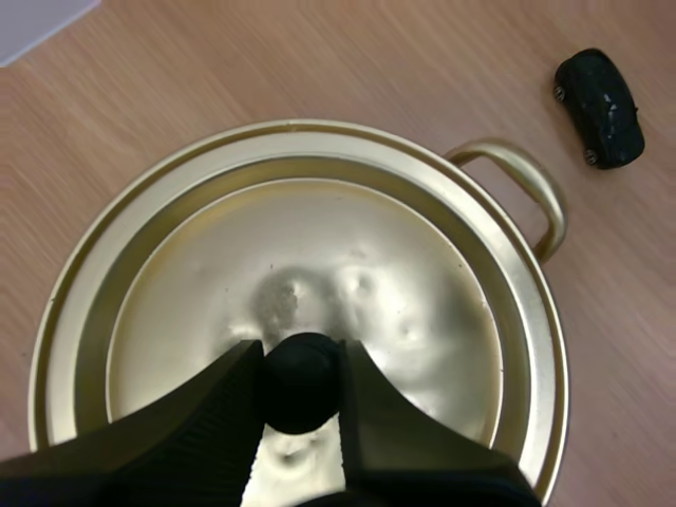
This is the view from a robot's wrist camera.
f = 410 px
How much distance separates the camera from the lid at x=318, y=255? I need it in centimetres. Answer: ~14.9 cm.
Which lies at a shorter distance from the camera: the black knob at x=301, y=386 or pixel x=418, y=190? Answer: The black knob at x=301, y=386.
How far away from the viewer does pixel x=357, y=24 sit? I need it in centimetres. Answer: ~24.6 cm.
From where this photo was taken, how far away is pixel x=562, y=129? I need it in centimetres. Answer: ~24.2 cm.
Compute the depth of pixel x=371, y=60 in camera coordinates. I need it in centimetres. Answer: ~24.3 cm.
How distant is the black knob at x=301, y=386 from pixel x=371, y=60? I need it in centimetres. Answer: ~20.1 cm.
